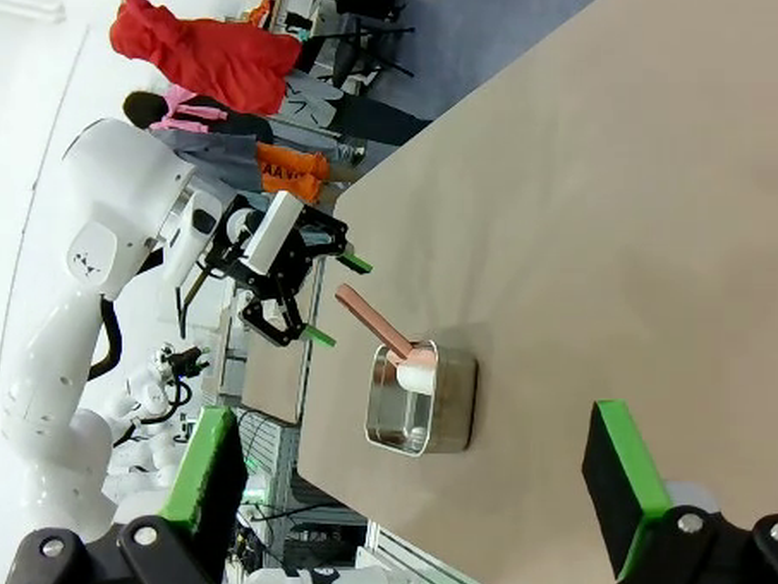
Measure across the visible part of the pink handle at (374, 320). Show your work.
Physical span ≈ 10.6 cm
Opposite edges: (339, 288), (409, 353)
Apparent span = √((409 - 339)² + (353 - 288)²) = 96 px
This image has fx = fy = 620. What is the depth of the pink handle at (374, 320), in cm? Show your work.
Distance from the camera = focal length × physical span / apparent span = 620 × 10.6 / 96 = 68.5 cm
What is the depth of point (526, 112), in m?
0.686
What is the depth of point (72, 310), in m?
0.601
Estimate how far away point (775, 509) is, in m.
0.313
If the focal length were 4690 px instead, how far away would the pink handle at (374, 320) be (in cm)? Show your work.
Distance from the camera = focal length × physical span / apparent span = 4690 × 10.6 / 96 = 517.9 cm
